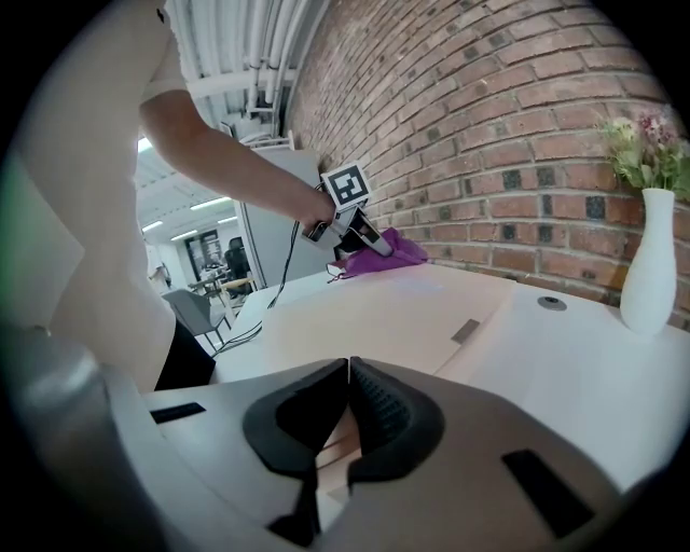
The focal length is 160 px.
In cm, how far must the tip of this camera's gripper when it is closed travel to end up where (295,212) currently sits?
25.2

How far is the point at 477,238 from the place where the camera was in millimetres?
360

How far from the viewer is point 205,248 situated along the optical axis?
11.608ft

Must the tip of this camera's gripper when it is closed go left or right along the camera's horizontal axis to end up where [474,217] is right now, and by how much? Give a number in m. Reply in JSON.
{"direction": "right", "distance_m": 0.345}

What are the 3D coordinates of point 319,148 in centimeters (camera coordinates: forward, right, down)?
(103.1, -19.2, -95.6)

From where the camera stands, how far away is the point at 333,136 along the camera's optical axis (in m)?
0.822

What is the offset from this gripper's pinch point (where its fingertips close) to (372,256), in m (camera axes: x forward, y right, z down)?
(0.233, 0.064, -0.096)

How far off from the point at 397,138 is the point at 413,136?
0.076m

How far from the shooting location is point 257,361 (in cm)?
22.8

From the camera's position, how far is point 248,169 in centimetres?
21.3

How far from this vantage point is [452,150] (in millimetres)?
331

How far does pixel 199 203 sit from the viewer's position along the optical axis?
323.0cm

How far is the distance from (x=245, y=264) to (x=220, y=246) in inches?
92.01

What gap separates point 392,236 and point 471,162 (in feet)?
0.979

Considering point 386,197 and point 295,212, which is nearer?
point 295,212

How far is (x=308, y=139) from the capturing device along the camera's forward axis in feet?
3.793

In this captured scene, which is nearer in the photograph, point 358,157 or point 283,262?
point 358,157

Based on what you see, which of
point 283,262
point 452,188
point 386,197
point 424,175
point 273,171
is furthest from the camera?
point 283,262

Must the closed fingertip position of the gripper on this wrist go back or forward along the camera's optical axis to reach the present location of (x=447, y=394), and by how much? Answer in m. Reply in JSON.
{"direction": "back", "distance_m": 0.050}

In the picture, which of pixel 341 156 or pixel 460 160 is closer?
pixel 460 160

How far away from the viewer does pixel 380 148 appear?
1.830 ft

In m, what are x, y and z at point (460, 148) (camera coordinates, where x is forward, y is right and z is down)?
(0.308, 0.301, -0.335)

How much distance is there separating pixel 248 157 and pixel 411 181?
496 mm

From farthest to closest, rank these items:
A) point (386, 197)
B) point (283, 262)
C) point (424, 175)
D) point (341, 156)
point (283, 262), point (341, 156), point (386, 197), point (424, 175)

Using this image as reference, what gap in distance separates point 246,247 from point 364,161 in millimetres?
817

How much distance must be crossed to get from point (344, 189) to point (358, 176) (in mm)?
32

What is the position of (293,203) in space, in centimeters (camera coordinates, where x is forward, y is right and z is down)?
(26.4, -9.0, -12.8)
